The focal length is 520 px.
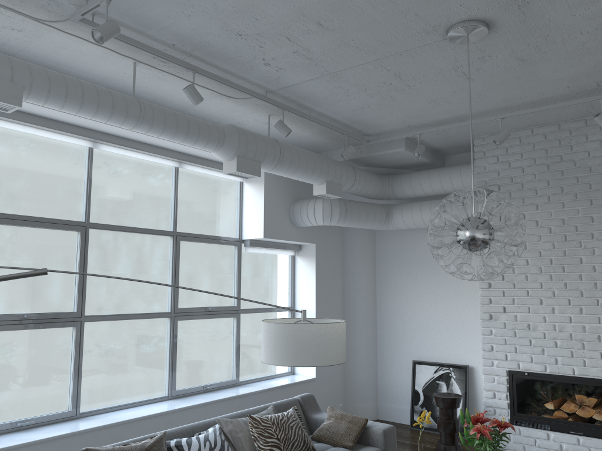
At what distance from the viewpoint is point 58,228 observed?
163 inches

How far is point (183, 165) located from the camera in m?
5.15

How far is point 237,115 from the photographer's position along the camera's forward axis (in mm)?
4859

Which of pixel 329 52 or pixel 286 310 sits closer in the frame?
pixel 329 52

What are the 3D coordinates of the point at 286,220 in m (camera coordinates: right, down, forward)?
(-0.16, -0.06, 5.88)

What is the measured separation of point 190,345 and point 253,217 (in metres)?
20.0

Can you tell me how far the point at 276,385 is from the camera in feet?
18.3

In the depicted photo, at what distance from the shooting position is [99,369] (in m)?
20.6

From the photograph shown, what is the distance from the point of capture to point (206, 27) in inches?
126

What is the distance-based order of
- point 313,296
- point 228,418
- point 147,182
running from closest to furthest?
point 228,418 → point 313,296 → point 147,182

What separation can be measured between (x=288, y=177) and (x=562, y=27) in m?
2.61

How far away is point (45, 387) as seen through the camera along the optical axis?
60.8 ft

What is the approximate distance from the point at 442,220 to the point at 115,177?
21.0 meters

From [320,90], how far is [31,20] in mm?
2097

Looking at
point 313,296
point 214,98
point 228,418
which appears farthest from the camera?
point 313,296

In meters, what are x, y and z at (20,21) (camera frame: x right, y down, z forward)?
(-1.69, -1.23, 3.14)

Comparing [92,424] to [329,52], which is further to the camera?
[92,424]

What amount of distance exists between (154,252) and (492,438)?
22.0 m

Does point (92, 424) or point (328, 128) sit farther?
point (328, 128)

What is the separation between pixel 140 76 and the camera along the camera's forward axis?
395 centimetres

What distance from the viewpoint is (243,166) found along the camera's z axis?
4386mm

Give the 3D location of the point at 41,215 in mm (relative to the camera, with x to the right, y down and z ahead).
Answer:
(-9782, -388, 19649)

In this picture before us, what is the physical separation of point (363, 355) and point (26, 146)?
55.2 feet
